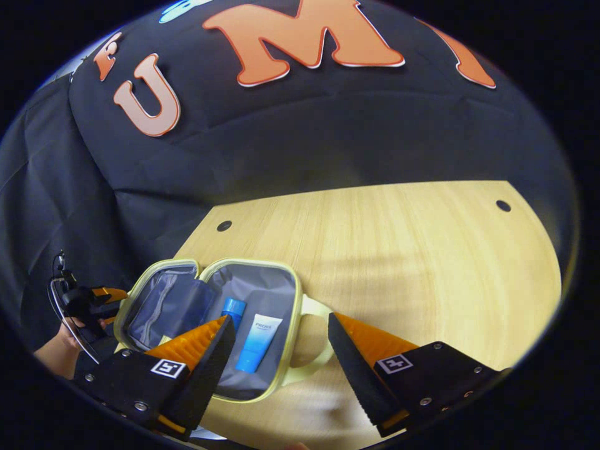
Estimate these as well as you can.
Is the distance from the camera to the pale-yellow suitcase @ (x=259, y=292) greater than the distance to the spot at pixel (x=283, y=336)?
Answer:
yes
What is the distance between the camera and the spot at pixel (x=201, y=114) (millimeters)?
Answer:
about 383 mm
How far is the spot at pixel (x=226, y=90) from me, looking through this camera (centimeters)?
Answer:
about 33.0 cm
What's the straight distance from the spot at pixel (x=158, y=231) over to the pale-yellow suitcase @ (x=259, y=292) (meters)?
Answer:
about 0.607 m
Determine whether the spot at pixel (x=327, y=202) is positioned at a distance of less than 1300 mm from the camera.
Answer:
yes
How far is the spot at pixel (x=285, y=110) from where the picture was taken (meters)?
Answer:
about 0.371 m
